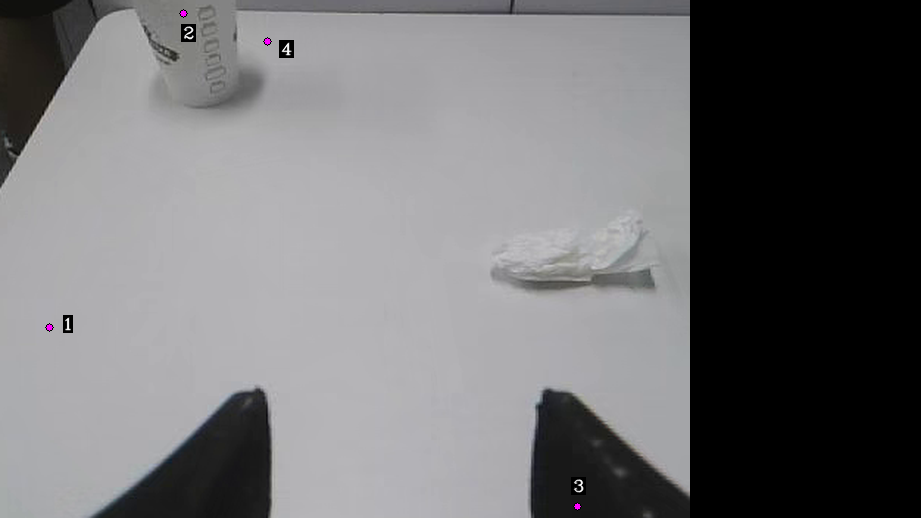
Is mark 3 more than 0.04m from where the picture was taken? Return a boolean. True
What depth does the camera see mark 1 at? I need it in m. 0.442m
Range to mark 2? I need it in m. 0.518m
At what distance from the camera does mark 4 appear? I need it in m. 0.660m
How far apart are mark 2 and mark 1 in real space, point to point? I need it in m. 0.234m
